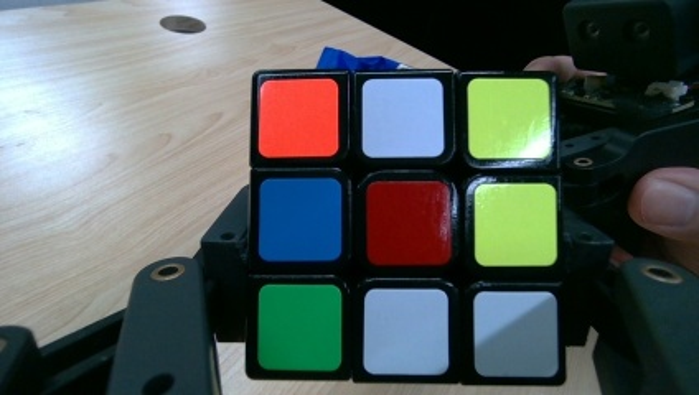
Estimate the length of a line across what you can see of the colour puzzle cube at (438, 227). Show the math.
Actual span ≈ 6.1 cm
Edges: (249, 227), (561, 227)
Span in the image = 561 - 249 = 312 px
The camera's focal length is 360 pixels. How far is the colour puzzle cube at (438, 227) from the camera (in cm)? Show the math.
Depth = focal length × actual span / span in the image = 360 × 6.1 / 312 = 7.0 cm
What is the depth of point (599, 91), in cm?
14.8
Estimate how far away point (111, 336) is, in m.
0.068
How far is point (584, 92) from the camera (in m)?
0.153
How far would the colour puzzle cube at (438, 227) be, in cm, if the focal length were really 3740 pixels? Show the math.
Depth = focal length × actual span / span in the image = 3740 × 6.1 / 312 = 73.1 cm
